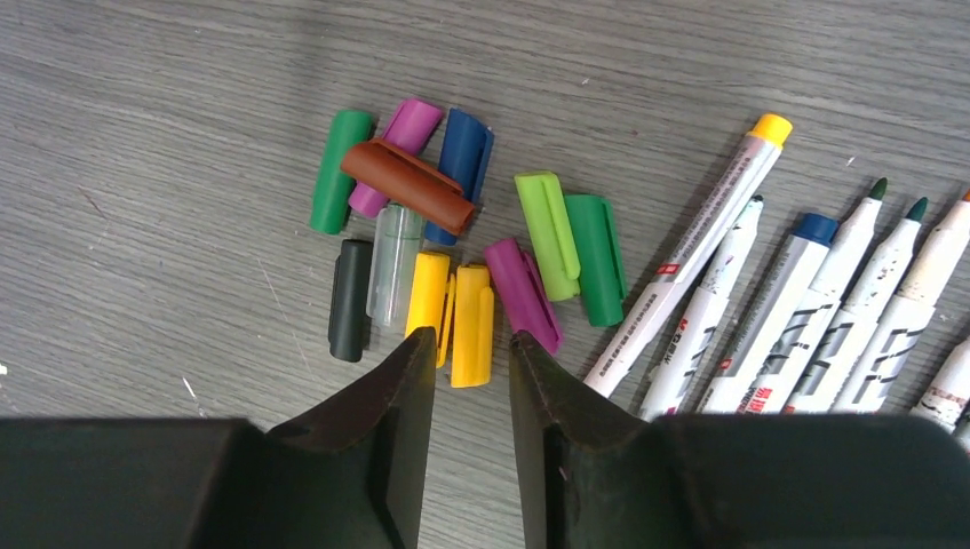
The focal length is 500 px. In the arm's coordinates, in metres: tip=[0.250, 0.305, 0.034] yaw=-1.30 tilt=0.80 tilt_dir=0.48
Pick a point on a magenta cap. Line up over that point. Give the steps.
Magenta cap: at (530, 313)
Spot straight below the gripper: (477, 332)
Offset right in the image ≈ 0.016 m
Offset up in the image ≈ 0.007 m
Image right, in the arm's axes = (cos(yaw), sin(yaw)) = (cos(-1.30), sin(-1.30)) = (0.267, -0.964)
Image up, in the arm's axes = (-sin(yaw), cos(yaw)) = (0.964, 0.267)
Move = offset right × image right + offset up × image up = 0.016 × (0.267, -0.964) + 0.007 × (0.964, 0.267) = (0.011, -0.014) m
Target = tip + move = (0.250, 0.305) + (0.011, -0.014) = (0.261, 0.291) m
Distance to move = √(0.011² + (-0.014)²) = 0.018 m
Lined up before moving (within 0.02 m)? 0.018 < 0.02, so yes
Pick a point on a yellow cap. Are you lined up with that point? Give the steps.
Yellow cap: at (472, 292)
Spot straight below the gripper: (477, 332)
Offset right in the image ≈ -0.002 m
Offset up in the image ≈ 0.013 m
Image right, in the arm's axes = (cos(yaw), sin(yaw)) = (cos(-1.30), sin(-1.30)) = (0.267, -0.964)
Image up, in the arm's axes = (-sin(yaw), cos(yaw)) = (0.964, 0.267)
Move = offset right × image right + offset up × image up = -0.002 × (0.267, -0.964) + 0.013 × (0.964, 0.267) = (0.012, 0.005) m
Target = tip + move = (0.250, 0.305) + (0.012, 0.005) = (0.262, 0.310) m
Distance to move = √(0.012² + 0.005²) = 0.013 m
Lined up (within 0.02 m)? 0.013 < 0.02, so yes
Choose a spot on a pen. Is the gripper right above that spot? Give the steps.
Pen: at (758, 151)
Spot straight below the gripper: (477, 332)
Offset right in the image ≈ 0.081 m
Offset up in the image ≈ 0.055 m
Image right, in the arm's axes = (cos(yaw), sin(yaw)) = (cos(-1.30), sin(-1.30)) = (0.267, -0.964)
Image up, in the arm's axes = (-sin(yaw), cos(yaw)) = (0.964, 0.267)
Move = offset right × image right + offset up × image up = 0.081 × (0.267, -0.964) + 0.055 × (0.964, 0.267) = (0.075, -0.063) m
Target = tip + move = (0.250, 0.305) + (0.075, -0.063) = (0.325, 0.242) m
Distance to move = √(0.075² + (-0.063)²) = 0.098 m
Lined up (within 0.02 m)? 0.098 ≥ 0.02, so no
